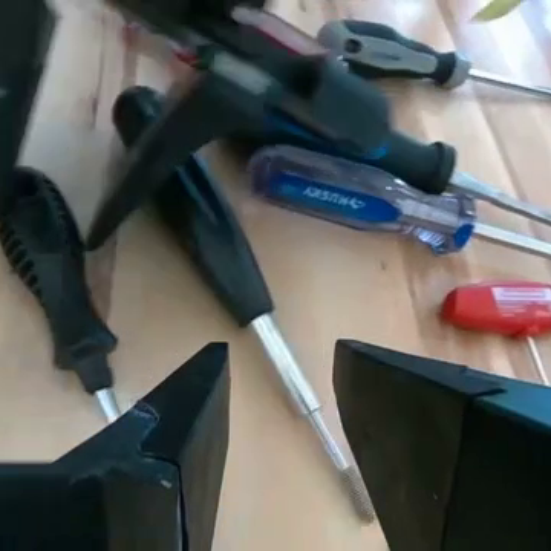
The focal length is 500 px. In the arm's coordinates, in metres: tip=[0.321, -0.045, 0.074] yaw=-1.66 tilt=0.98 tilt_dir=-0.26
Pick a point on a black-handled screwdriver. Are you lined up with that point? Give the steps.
Black-handled screwdriver: at (383, 54)
Spot straight below the gripper: (216, 464)
Error right in the image ~ 0.087 m
Error up in the image ~ 0.236 m
Image right, in the arm's axes = (cos(yaw), sin(yaw)) = (cos(-1.66), sin(-1.66)) = (-0.089, -0.996)
Image up, in the arm's axes = (-sin(yaw), cos(yaw)) = (0.996, -0.089)
Move = error right * image right + error up * image up = 0.087 * (-0.089, -0.996) + 0.236 * (0.996, -0.089) = (0.227, -0.108) m
New position = tip + move = (0.321, -0.045) + (0.227, -0.108) = (0.548, -0.153) m
Distance to move = sqrt(0.227**2 + (-0.108)**2) = 0.251 m
Lined up (within 0.02 m)? 0.251 >= 0.02, so no
